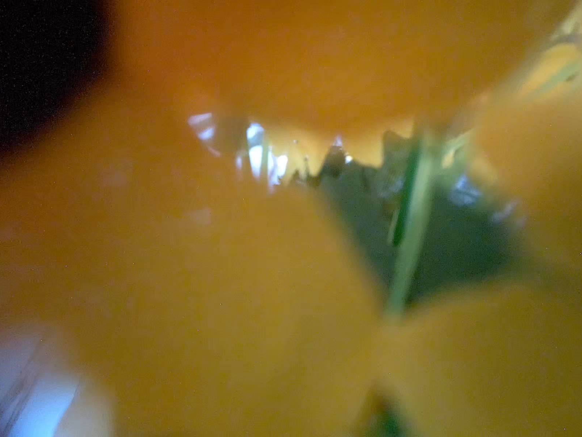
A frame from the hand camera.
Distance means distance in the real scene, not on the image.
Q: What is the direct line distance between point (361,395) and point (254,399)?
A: 3.5 cm
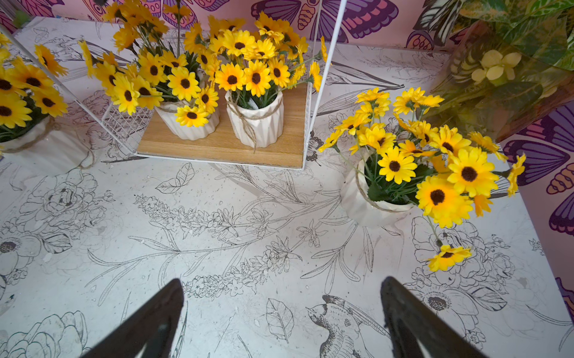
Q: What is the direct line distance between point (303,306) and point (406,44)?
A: 60.6 cm
